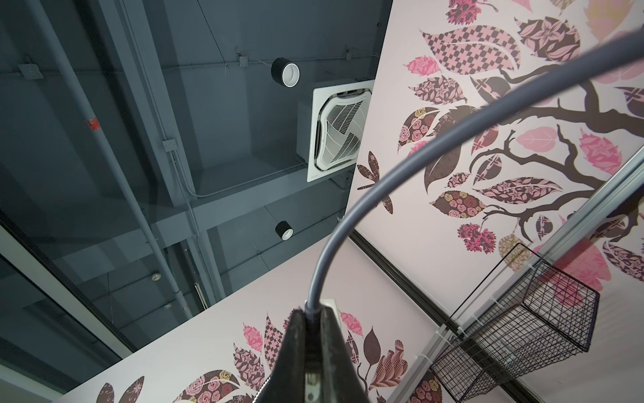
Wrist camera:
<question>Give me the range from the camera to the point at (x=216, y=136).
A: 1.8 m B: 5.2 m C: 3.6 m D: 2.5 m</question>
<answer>D: 2.5 m</answer>
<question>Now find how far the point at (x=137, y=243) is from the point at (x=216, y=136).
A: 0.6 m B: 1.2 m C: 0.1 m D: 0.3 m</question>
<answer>B: 1.2 m</answer>
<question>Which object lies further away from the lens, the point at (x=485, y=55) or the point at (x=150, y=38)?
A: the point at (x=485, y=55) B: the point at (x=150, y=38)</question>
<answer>B: the point at (x=150, y=38)</answer>
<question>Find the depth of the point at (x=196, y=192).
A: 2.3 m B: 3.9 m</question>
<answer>A: 2.3 m</answer>
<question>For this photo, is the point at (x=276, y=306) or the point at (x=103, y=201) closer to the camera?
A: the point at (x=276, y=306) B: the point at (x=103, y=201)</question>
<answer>A: the point at (x=276, y=306)</answer>
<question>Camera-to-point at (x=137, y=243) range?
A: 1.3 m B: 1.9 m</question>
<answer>B: 1.9 m</answer>
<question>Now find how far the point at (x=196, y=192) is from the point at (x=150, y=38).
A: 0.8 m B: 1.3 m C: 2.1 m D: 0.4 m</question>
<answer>B: 1.3 m</answer>
